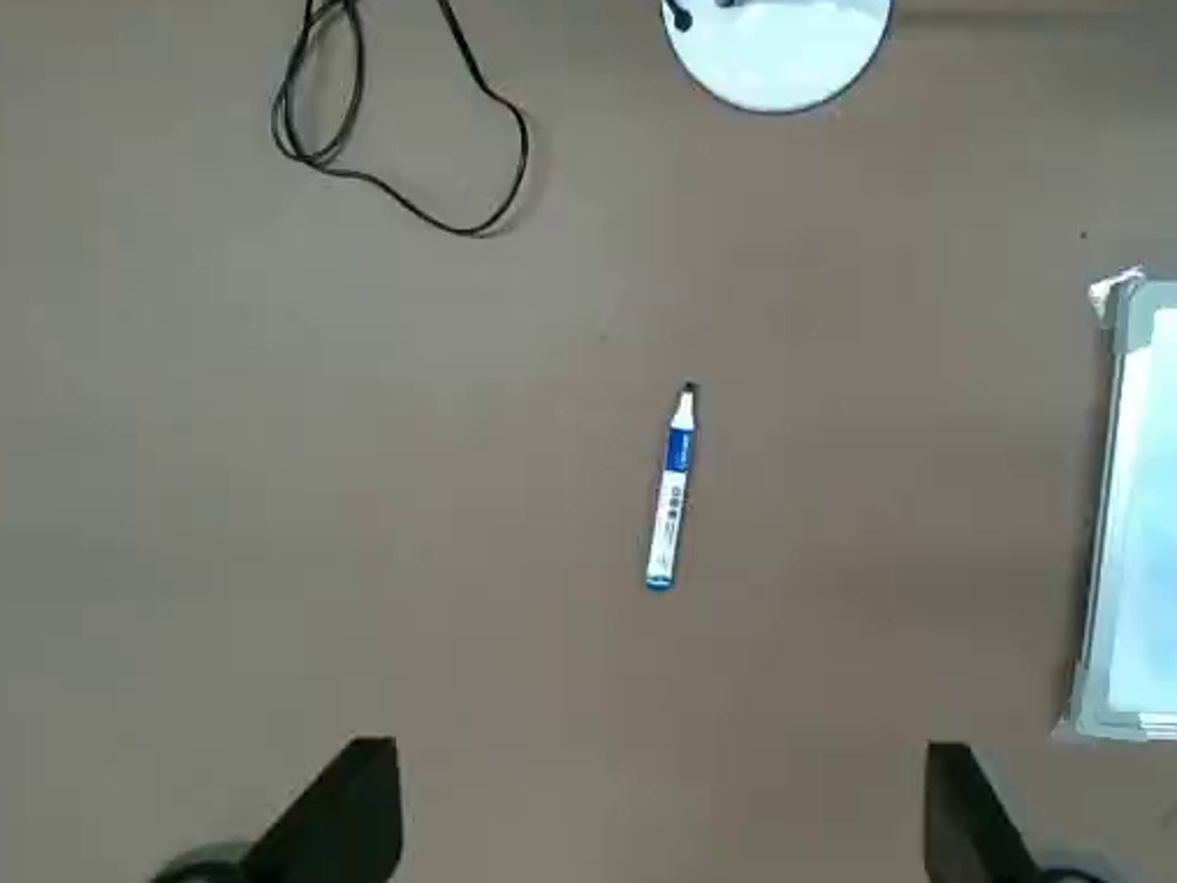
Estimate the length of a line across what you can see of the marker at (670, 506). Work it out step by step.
Actual span ≈ 13.2 cm
Edge pixels: (658, 588), (688, 386)
Span in the image = sqrt((688 - 658)^2 + (588 - 386)^2) = 204 px
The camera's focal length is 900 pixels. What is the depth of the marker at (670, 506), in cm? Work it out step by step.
Distance from the camera = focal length * actual span / span in the image = 900 * 13.2 / 204 = 58.2 cm
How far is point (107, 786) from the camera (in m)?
0.628
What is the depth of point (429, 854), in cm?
62.4
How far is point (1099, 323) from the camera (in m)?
0.568
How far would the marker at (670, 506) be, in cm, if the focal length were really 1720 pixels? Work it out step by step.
Distance from the camera = focal length * actual span / span in the image = 1720 * 13.2 / 204 = 111.3 cm
